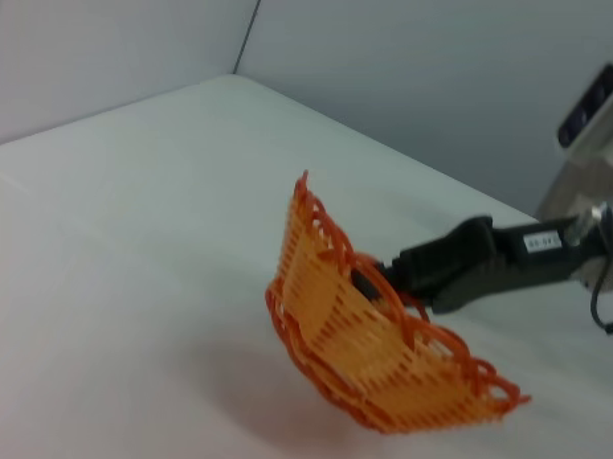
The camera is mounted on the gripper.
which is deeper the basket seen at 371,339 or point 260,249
point 260,249
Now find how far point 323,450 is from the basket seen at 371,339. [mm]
roughly 75 millimetres
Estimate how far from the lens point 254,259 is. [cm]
roughly 51.8 centimetres
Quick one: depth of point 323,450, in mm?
roughly 387 millimetres
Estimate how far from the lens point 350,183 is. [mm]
roughly 689 millimetres
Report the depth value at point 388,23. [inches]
roughly 31.8 inches
